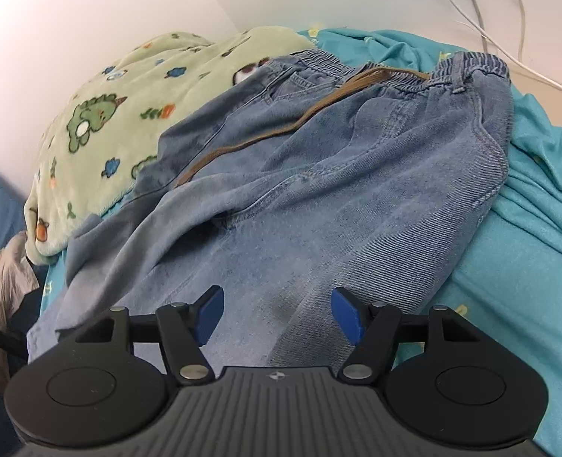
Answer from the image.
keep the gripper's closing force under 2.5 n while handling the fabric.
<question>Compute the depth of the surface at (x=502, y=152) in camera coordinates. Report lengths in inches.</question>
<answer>5.4 in</answer>
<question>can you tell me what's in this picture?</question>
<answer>a rumpled blue denim garment with a brown strap lies on teal bedding beside a pale green cartoon-print fabric, with a black gripper in the foreground.</answer>
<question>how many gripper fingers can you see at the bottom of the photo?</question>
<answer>there are two gripper fingers.</answer>
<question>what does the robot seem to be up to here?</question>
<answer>it looks like it's getting ready to pick up or fold the denim garment.</answer>
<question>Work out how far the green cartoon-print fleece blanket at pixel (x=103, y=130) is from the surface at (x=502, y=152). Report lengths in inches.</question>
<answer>27.7 in</answer>
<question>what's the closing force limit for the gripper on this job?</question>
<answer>the closing force has to stay under 2.5 n.</answer>
